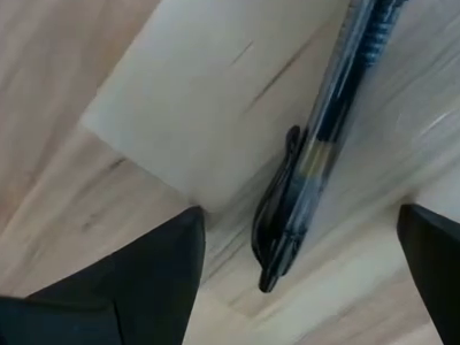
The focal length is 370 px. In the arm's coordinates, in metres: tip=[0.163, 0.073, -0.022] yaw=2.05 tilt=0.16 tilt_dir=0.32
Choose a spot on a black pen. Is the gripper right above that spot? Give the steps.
Black pen: at (328, 131)
Spot straight below the gripper: (302, 222)
Gap right in the picture ≈ 0.004 m
Gap up in the picture ≈ 0.035 m
Picture right, in the arm's axes = (cos(yaw), sin(yaw)) = (cos(2.05), sin(2.05)) = (-0.461, 0.887)
Picture up, in the arm's axes = (-sin(yaw), cos(yaw)) = (-0.887, -0.461)
Move = gap right * picture right + gap up * picture up = 0.004 * (-0.461, 0.887) + 0.035 * (-0.887, -0.461) = (-0.033, -0.013) m
New position = tip + move = (0.163, 0.073) + (-0.033, -0.013) = (0.130, 0.060) m
Distance to move = sqrt((-0.033)^2 + (-0.013)^2) = 0.035 m
Lined up (within 0.02 m)? 0.035 >= 0.02, so no
